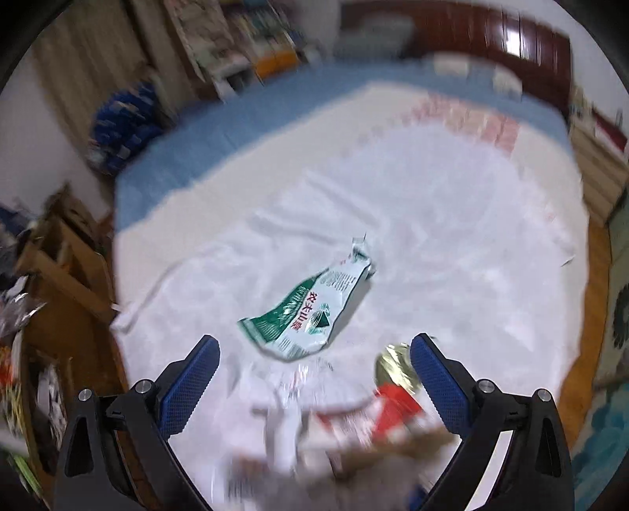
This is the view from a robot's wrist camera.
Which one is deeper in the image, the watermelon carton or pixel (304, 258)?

I can't tell, because I don't see any watermelon carton.

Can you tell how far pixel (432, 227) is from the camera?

30.1 cm

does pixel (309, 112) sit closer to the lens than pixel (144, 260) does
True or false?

false

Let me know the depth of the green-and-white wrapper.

27.4 cm

